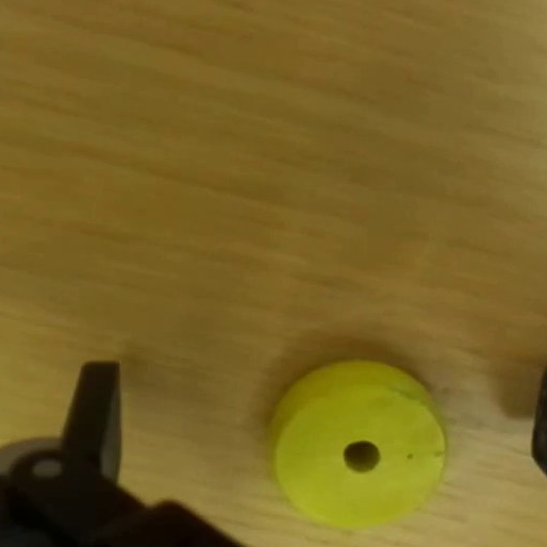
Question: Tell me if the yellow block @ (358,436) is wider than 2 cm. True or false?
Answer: true

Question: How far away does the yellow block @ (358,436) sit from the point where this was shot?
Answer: 16.0 cm

